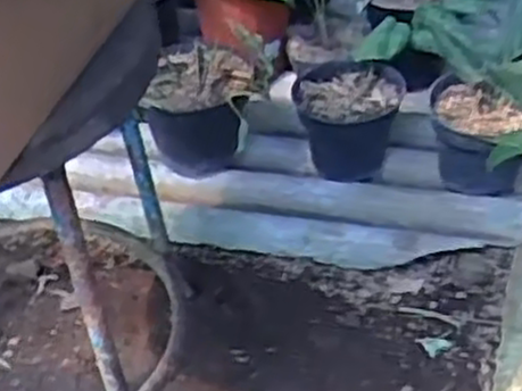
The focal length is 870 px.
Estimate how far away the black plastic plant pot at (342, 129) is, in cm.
101.0
